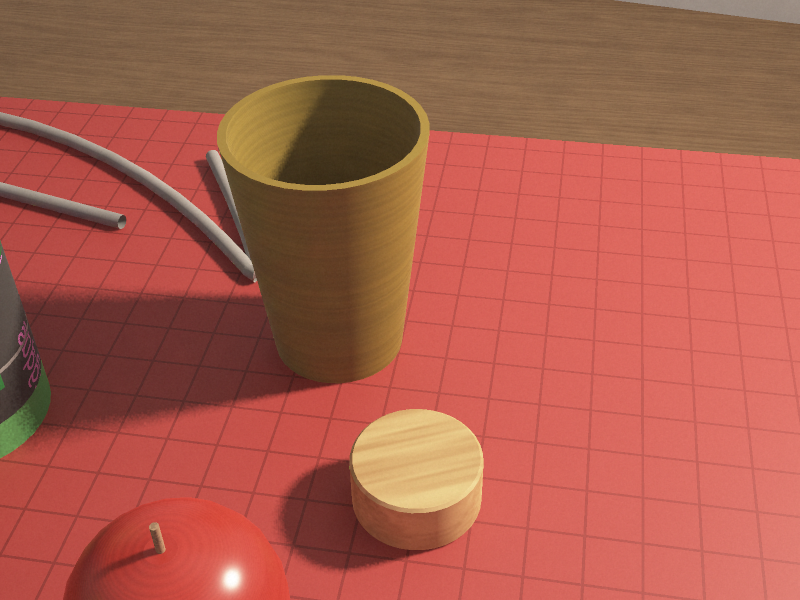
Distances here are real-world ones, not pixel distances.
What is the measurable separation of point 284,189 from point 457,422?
0.319 ft

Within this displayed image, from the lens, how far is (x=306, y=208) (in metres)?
0.330

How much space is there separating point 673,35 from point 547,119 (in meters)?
0.469

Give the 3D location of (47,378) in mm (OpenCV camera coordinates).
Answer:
(-134, 30, 397)

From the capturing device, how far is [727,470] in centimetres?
36.2

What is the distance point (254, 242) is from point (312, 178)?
51 mm

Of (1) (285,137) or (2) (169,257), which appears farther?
(2) (169,257)

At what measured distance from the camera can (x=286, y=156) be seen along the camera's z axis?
0.387 meters

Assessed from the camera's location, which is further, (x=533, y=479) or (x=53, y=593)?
(x=533, y=479)

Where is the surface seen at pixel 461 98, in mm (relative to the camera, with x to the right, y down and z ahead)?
(127, -416, 2157)

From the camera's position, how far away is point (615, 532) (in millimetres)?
343

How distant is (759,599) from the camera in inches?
12.75

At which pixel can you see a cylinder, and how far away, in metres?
[416, 479], 0.334 metres

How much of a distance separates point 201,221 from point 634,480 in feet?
0.724

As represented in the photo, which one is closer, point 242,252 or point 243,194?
point 243,194

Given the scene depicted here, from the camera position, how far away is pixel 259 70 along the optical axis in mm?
2257

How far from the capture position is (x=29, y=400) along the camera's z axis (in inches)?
14.68

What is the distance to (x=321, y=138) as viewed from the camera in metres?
0.388
